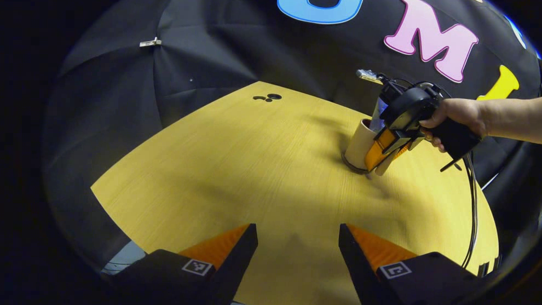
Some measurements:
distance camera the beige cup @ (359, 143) Roughly 32 centimetres from the viewpoint.
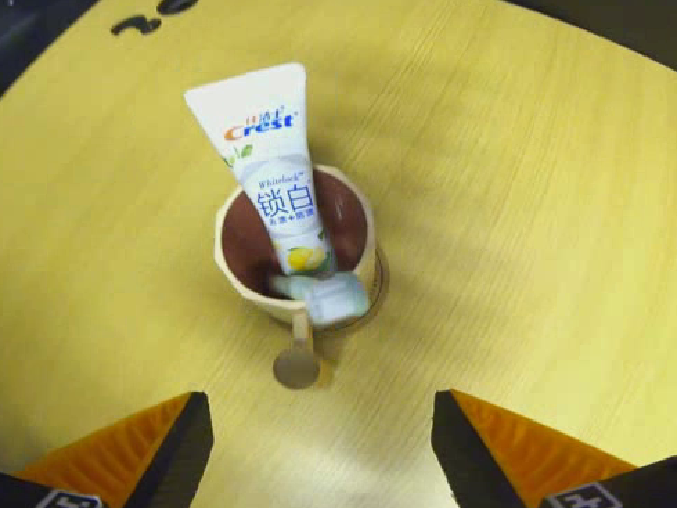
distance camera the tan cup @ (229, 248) Roughly 22 centimetres from the viewpoint.
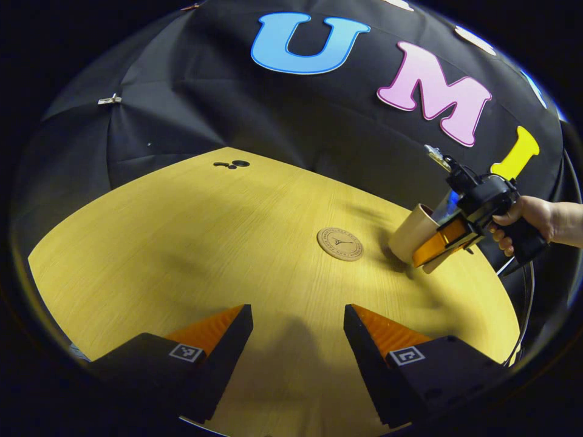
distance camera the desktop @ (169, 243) Roughly 22 centimetres from the viewpoint.
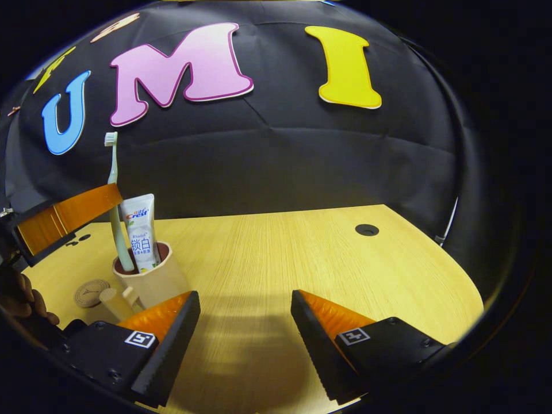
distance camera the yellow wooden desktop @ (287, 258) Roughly 28 centimetres from the viewpoint.
